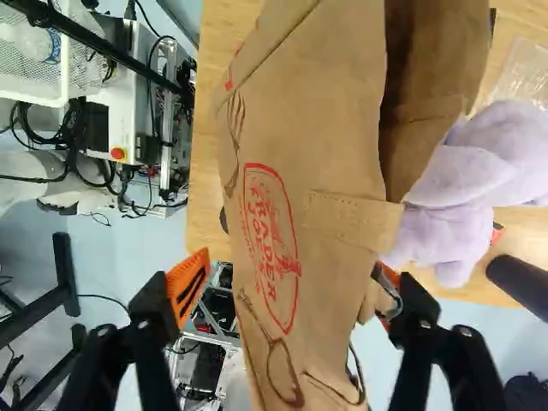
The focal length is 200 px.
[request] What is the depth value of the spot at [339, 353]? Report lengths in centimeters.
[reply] 11 cm.
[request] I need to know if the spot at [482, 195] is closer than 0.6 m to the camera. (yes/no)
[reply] Yes.
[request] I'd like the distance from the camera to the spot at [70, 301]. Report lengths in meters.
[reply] 1.27 m.
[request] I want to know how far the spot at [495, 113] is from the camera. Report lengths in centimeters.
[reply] 23 cm.
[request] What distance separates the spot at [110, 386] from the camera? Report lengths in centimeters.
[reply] 8 cm.
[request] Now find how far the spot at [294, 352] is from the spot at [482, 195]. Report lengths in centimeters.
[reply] 28 cm.
